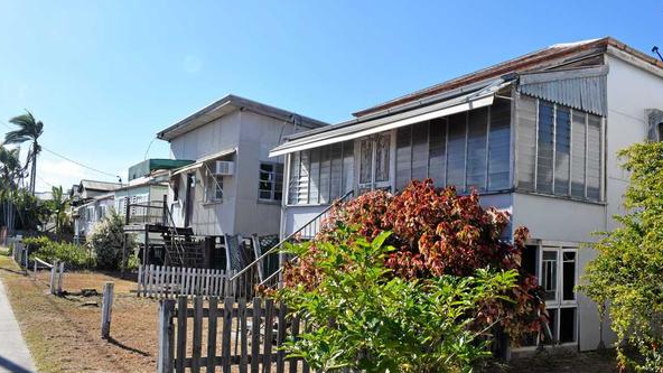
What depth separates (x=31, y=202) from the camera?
54552 millimetres

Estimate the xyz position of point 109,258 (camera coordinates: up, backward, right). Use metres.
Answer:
(-3.31, -25.88, -10.27)

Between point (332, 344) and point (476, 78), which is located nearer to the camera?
point (332, 344)

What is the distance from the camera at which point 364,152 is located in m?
13.4

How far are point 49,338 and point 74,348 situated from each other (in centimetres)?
97

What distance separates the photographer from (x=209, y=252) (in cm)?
2209

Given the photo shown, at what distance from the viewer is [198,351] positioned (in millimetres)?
6679

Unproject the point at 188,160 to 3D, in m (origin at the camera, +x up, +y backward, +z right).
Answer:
(1.10, -23.99, -6.12)

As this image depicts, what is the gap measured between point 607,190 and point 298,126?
1234 cm

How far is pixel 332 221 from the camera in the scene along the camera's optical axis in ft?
36.7

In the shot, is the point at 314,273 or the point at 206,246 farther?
the point at 206,246

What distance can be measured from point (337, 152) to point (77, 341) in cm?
748

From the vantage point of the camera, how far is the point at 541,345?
9786 mm

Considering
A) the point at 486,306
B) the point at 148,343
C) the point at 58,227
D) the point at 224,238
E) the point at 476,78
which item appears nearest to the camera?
the point at 486,306

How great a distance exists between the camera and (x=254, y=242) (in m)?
17.8

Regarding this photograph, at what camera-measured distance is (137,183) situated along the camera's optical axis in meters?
34.8

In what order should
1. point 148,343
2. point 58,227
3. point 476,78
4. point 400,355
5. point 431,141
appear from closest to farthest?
point 400,355, point 148,343, point 431,141, point 476,78, point 58,227

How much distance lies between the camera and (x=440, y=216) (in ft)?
29.4

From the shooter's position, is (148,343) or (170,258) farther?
(170,258)

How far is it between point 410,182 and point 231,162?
32.7ft

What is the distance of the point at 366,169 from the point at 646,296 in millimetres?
7579

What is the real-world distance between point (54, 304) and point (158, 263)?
1358cm

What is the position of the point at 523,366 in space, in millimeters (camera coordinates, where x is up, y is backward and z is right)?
(-2855, -8822, 3042)
